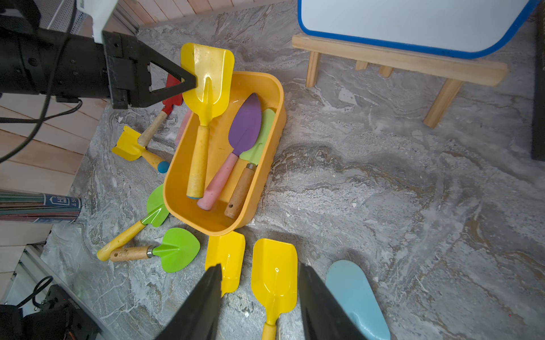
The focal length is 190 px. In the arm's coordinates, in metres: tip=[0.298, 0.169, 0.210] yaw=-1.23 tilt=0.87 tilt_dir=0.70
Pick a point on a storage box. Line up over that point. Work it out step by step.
Storage box: at (212, 227)
Going straight down, the gripper lands at: (316, 252)
Offset right in the picture ≈ -0.140 m
Offset up in the picture ≈ 0.031 m
Picture right, in the arm's axes = (cos(yaw), sin(yaw)) = (cos(-1.23), sin(-1.23)) = (0.334, -0.942)
Picture up, in the arm's axes = (-sin(yaw), cos(yaw)) = (0.942, 0.334)
Move = offset right × picture right + offset up × picture up = -0.140 × (0.334, -0.942) + 0.031 × (0.942, 0.334) = (-0.018, 0.142) m
New position = tip + move = (0.298, 0.169) + (-0.018, 0.142) = (0.280, 0.311) m
Distance to move = √((-0.018)² + 0.142²) = 0.143 m
Lined up before the move (within 0.02 m)? 0.143 ≥ 0.02, so no
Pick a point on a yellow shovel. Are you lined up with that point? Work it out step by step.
Yellow shovel: at (200, 148)
Going straight down, the gripper lands at: (316, 252)
Offset right in the picture ≈ -0.141 m
Offset up in the picture ≈ 0.134 m
Picture right, in the arm's axes = (cos(yaw), sin(yaw)) = (cos(-1.23), sin(-1.23)) = (0.334, -0.942)
Picture up, in the arm's axes = (-sin(yaw), cos(yaw)) = (0.942, 0.334)
Move = offset right × picture right + offset up × picture up = -0.141 × (0.334, -0.942) + 0.134 × (0.942, 0.334) = (0.079, 0.178) m
New position = tip + move = (0.298, 0.169) + (0.079, 0.178) = (0.377, 0.347) m
Distance to move = √(0.079² + 0.178²) = 0.195 m
Lined up (within 0.02 m)? 0.195 ≥ 0.02, so no
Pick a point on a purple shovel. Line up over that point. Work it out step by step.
Purple shovel: at (246, 123)
Going straight down, the gripper lands at: (316, 252)
Offset right in the picture ≈ -0.108 m
Offset up in the picture ≈ 0.207 m
Picture right, in the arm's axes = (cos(yaw), sin(yaw)) = (cos(-1.23), sin(-1.23)) = (0.334, -0.942)
Picture up, in the arm's axes = (-sin(yaw), cos(yaw)) = (0.942, 0.334)
Move = offset right × picture right + offset up × picture up = -0.108 × (0.334, -0.942) + 0.207 × (0.942, 0.334) = (0.159, 0.171) m
New position = tip + move = (0.298, 0.169) + (0.159, 0.171) = (0.457, 0.340) m
Distance to move = √(0.159² + 0.171²) = 0.233 m
Lined up before the move (within 0.02 m)? 0.233 ≥ 0.02, so no
